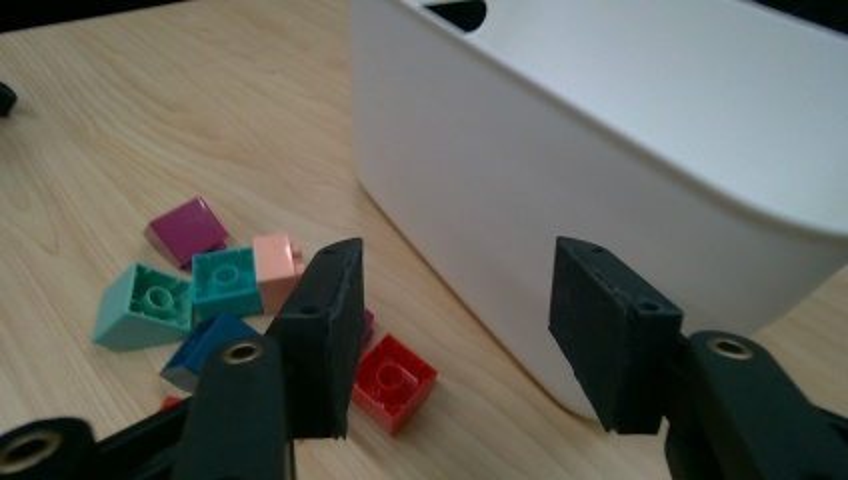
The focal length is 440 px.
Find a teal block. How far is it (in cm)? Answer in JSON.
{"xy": [145, 305], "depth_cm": 21.1}
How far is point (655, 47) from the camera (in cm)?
27.0
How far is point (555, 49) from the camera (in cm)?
32.1
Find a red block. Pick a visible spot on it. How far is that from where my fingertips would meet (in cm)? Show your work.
Where the fingertips would meet: at (457, 273), depth ≈ 11.2 cm
Red block: at (395, 383), depth ≈ 20.5 cm
Forward = object depth - fingertip depth = 20.5 - 11.2 = 9.3 cm
Right of the fingertips ≈ -2.2 cm
Down from the fingertips ≈ 5.9 cm
Distance = √(forward² + right² + down²) = √(9.3² + (-2.2)² + 5.9²) = 11.2 cm
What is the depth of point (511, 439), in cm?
20.7
